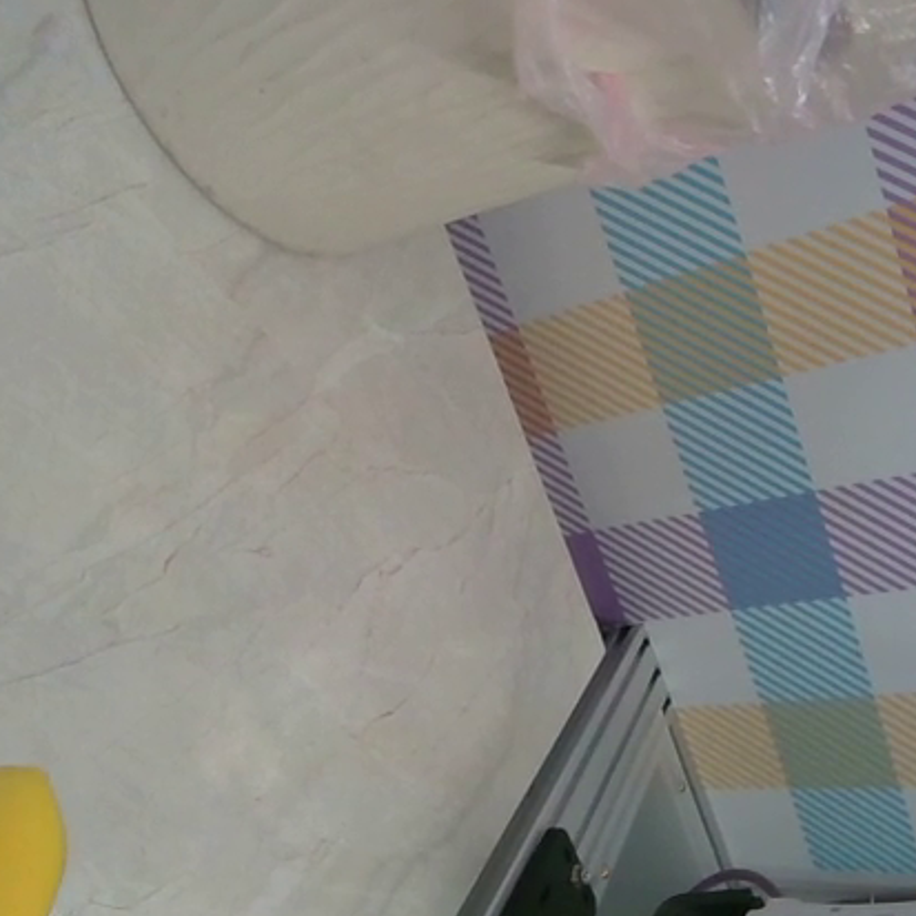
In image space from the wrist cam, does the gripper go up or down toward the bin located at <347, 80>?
Up.
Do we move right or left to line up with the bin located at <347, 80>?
Left.
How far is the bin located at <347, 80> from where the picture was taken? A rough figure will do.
13 inches.
